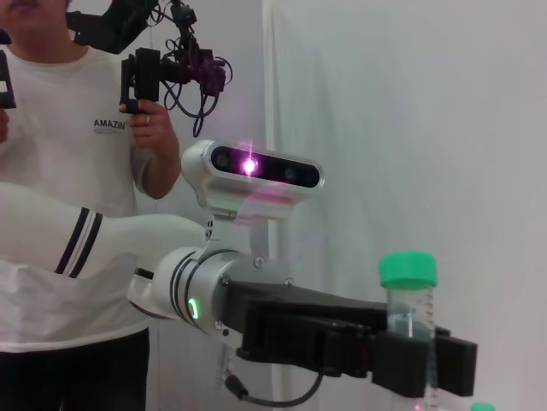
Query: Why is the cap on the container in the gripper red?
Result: It isn't red; it's green.
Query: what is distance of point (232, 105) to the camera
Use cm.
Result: 175.1 cm.
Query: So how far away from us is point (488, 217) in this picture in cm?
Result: 69.6 cm.
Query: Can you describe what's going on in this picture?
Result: A white robot arm with a black gripper is holding a clear plastic tube with a screw cap. Behind it, a person in a white T-shirt is holding some black equipment with cables. The background is a plain pale wall.
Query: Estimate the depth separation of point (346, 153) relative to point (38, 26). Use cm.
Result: 25.0 cm.
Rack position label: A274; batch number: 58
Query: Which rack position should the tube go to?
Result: The tube should go to rack position A274.
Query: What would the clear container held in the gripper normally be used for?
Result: Holding liquid or lab samples
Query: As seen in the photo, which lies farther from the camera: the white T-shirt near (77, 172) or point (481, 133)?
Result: The white T-shirt near (77, 172).
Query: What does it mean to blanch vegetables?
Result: Boil briefly, then cool in ice water
